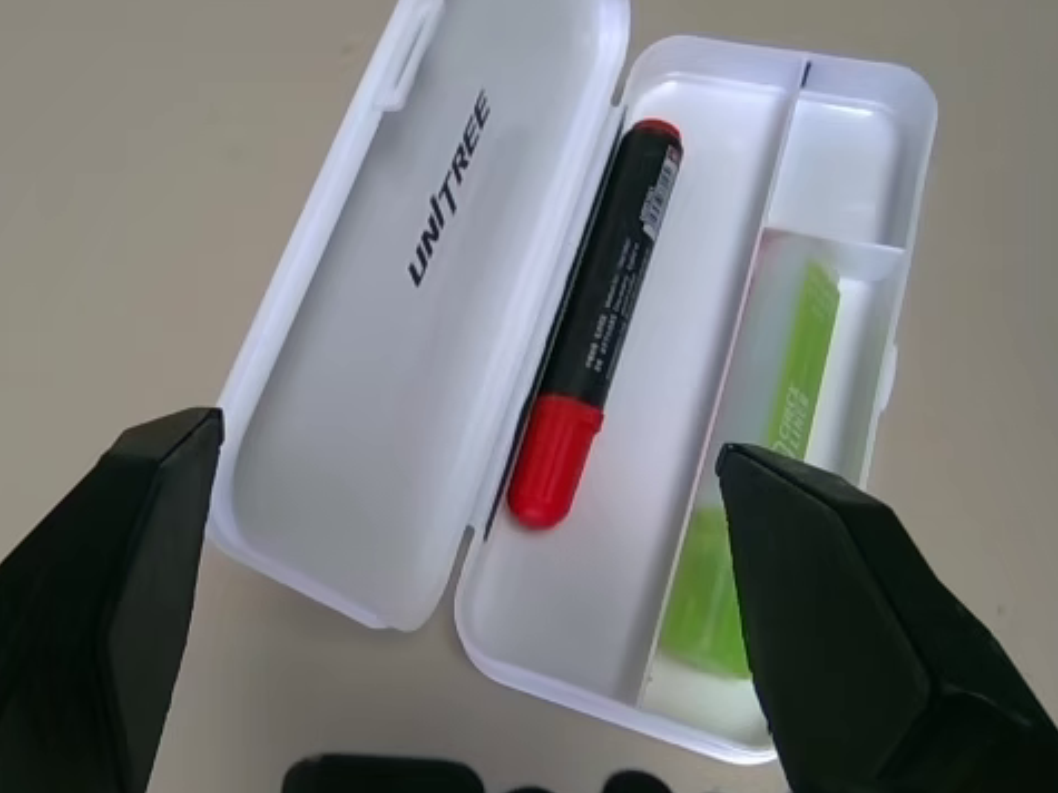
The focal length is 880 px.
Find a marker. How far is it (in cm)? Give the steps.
Pixel: (569, 410)
Edges: (562, 314), (624, 333)
Apparent span = √((624 - 562)² + (333 - 314)²) = 65 px
True span ≈ 1.7 cm
Distance = focal length · true span / apparent span = 880 · 1.7 / 65 = 23.0 cm
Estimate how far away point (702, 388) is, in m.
0.236
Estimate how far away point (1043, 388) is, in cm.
21.9
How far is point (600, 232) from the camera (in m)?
0.246
